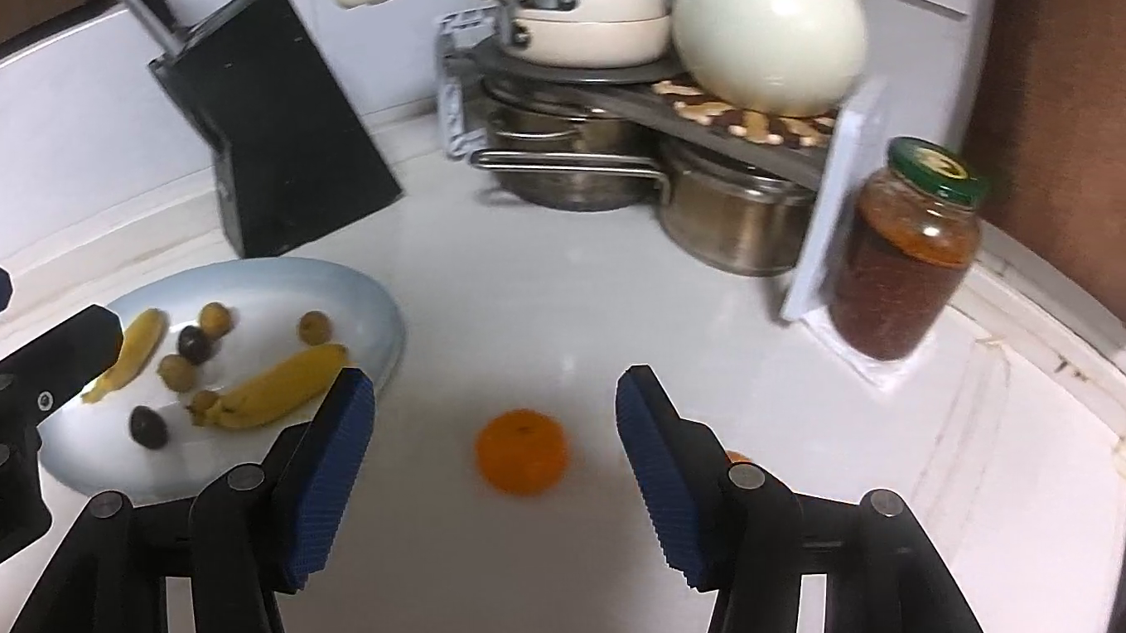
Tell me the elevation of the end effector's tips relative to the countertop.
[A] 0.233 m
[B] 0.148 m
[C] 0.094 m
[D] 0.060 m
B
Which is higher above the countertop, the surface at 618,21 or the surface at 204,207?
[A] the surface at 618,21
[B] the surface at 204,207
A
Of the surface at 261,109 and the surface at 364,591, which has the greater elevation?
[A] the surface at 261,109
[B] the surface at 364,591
A
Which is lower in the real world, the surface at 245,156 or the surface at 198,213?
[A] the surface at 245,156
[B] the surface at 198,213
B
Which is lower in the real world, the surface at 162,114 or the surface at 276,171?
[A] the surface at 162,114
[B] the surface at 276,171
B
